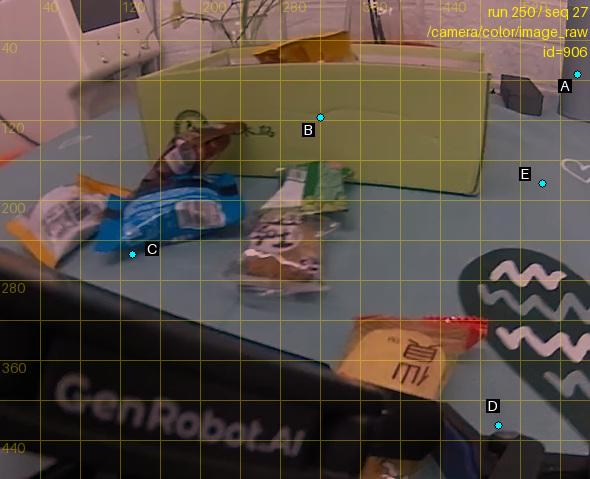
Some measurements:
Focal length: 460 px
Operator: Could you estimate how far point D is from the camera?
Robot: 15.0 cm
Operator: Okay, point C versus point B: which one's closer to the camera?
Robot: point C
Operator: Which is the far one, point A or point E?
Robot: point A
